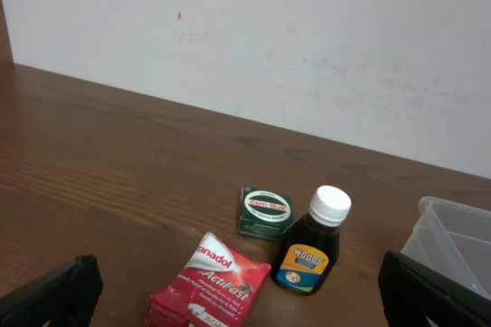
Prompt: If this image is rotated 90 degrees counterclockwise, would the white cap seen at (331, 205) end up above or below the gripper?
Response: above

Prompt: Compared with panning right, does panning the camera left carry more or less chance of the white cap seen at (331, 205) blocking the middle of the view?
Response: less

